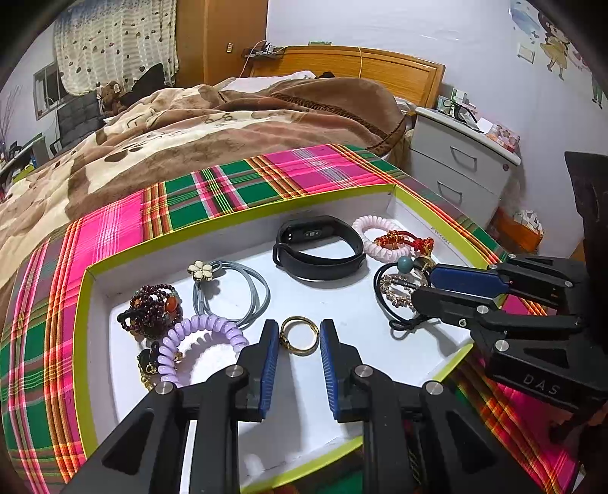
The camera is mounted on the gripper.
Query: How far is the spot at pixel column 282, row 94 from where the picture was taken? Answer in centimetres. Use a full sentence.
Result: The camera sees the spot at pixel column 282, row 94 at a depth of 74.9 centimetres.
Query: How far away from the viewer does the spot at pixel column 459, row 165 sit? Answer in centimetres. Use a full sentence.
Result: The distance between the lens and the spot at pixel column 459, row 165 is 61.0 centimetres.
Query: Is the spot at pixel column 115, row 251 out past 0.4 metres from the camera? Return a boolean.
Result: False
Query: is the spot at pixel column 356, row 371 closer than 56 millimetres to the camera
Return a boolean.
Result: False
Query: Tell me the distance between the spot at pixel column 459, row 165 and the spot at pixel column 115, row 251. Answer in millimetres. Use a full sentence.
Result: The real-world distance between the spot at pixel column 459, row 165 and the spot at pixel column 115, row 251 is approximately 903 millimetres.
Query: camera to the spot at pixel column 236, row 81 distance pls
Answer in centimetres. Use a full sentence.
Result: The depth of the spot at pixel column 236, row 81 is 122.0 centimetres.
